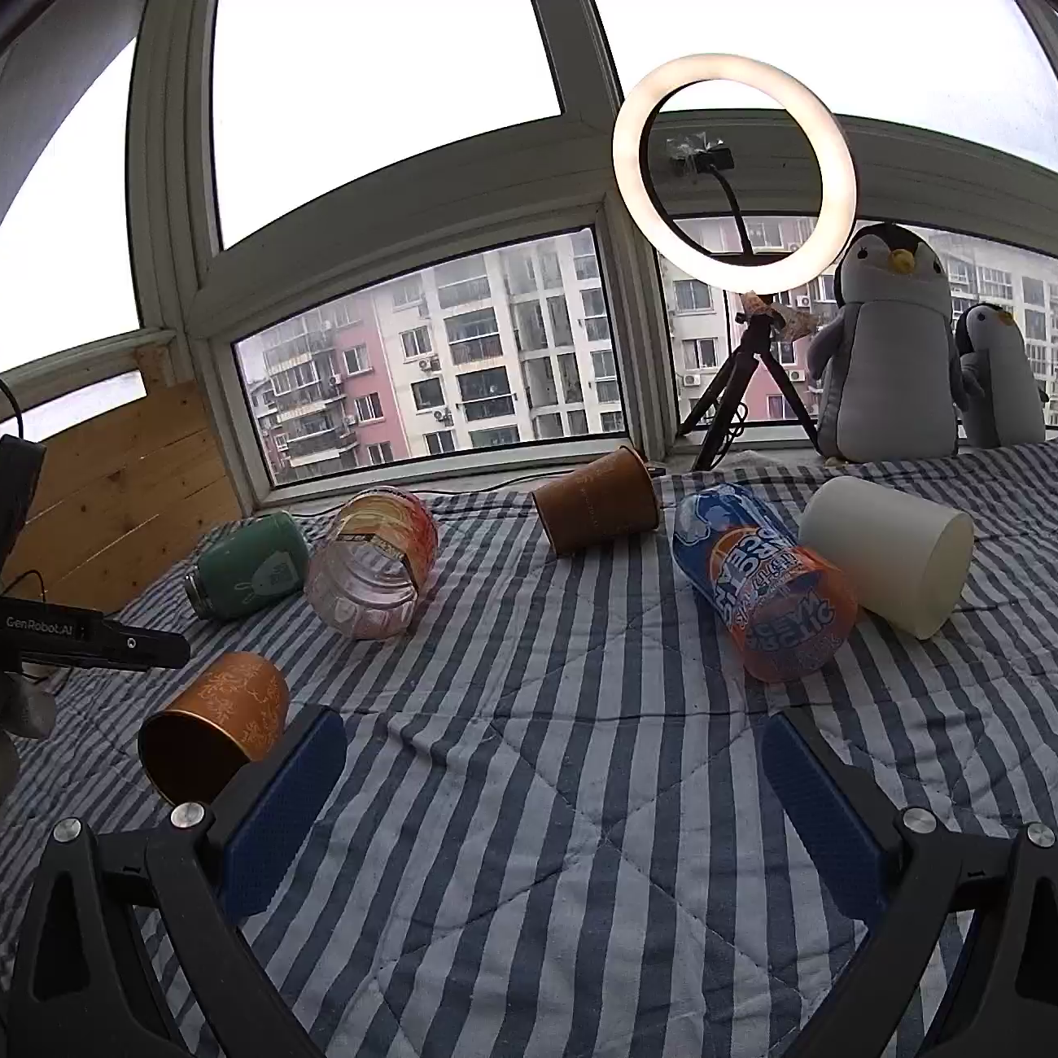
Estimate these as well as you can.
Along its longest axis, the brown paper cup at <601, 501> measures 4 inches.
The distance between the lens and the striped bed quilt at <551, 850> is 7 inches.
